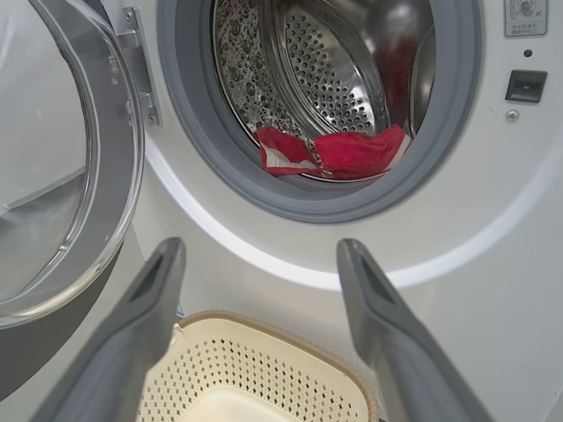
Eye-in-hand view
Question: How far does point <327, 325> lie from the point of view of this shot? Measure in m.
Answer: The depth is 0.454 m.

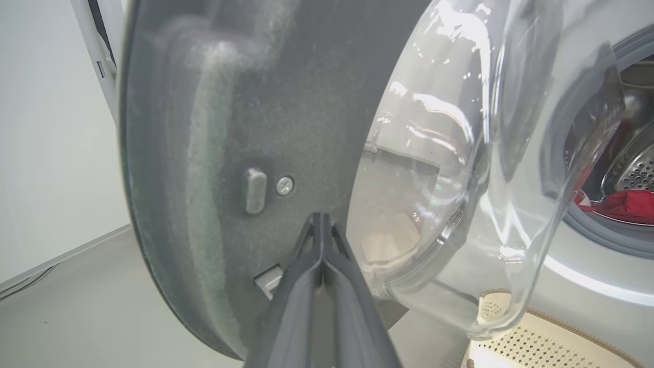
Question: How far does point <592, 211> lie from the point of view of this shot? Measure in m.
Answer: The depth is 0.378 m.

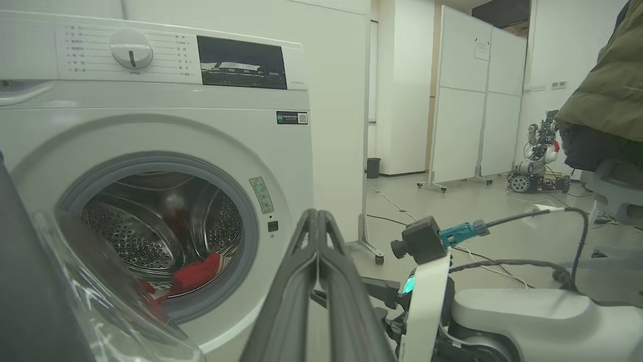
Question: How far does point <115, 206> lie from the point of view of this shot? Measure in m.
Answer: The depth is 0.409 m.

